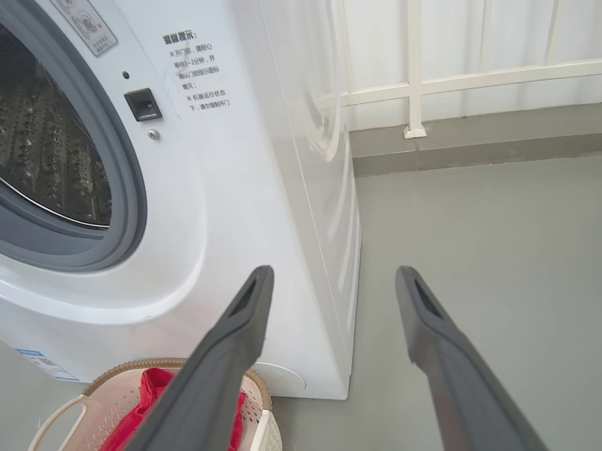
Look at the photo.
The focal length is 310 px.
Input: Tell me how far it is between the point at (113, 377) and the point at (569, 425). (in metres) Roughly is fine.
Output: 0.68
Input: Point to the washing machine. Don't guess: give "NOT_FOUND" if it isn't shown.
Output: (224, 188)
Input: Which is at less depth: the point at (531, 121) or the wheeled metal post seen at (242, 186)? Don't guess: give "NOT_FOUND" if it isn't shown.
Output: NOT_FOUND
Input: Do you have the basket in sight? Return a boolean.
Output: True
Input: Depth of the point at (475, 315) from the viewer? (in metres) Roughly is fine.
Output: 0.56
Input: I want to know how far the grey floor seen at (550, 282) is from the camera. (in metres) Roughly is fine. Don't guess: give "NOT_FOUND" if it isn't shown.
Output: 0.57
